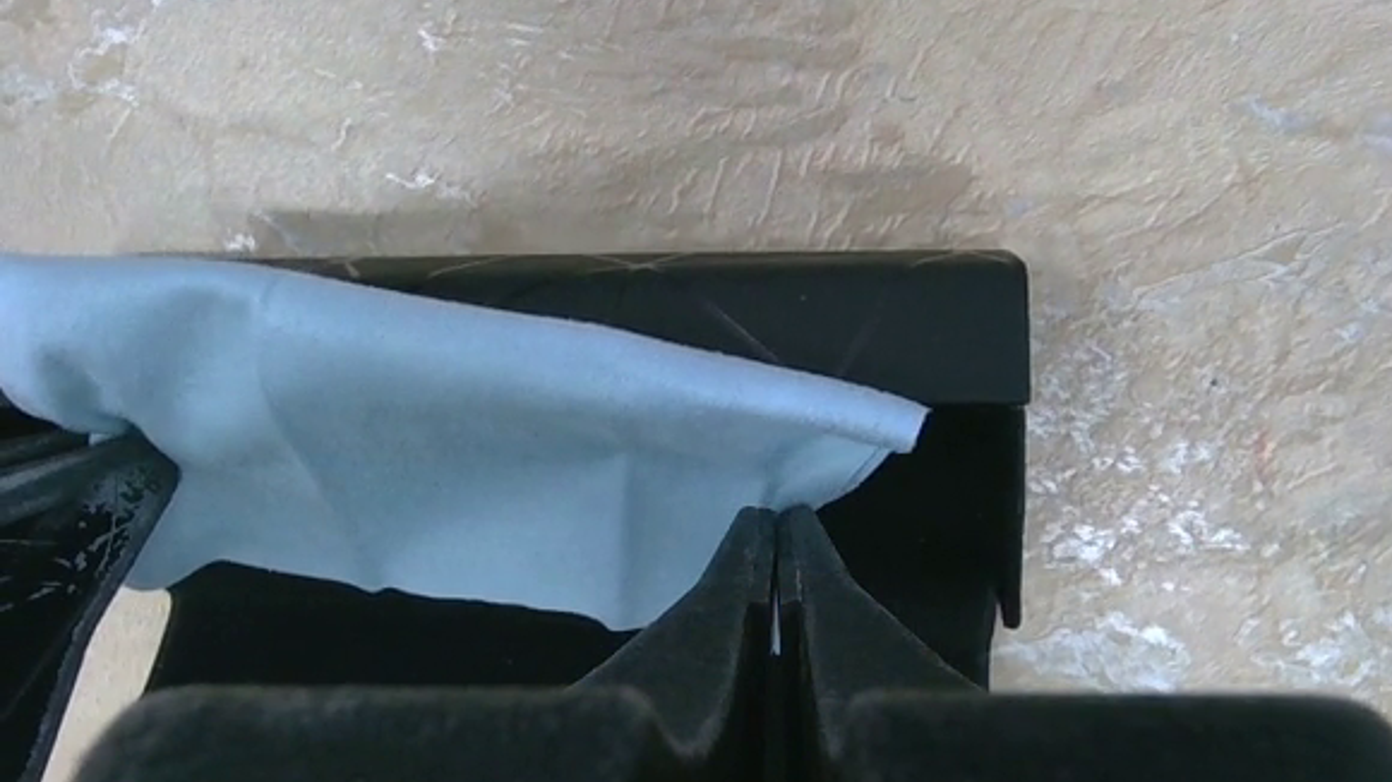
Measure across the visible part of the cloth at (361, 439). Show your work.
Physical span ≈ 12.2 cm
Opposite edges: (26, 411), (858, 482)
Apparent span = sqrt((858 - 26)^2 + (482 - 411)^2) = 835 px
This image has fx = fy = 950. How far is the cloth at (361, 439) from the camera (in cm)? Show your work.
Depth = focal length * physical span / apparent span = 950 * 12.2 / 835 = 13.9 cm
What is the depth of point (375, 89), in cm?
15.4
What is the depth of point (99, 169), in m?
0.163
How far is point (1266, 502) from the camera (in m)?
0.156
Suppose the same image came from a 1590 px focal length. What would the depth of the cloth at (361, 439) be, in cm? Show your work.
Depth = focal length * physical span / apparent span = 1590 * 12.2 / 835 = 23.2 cm
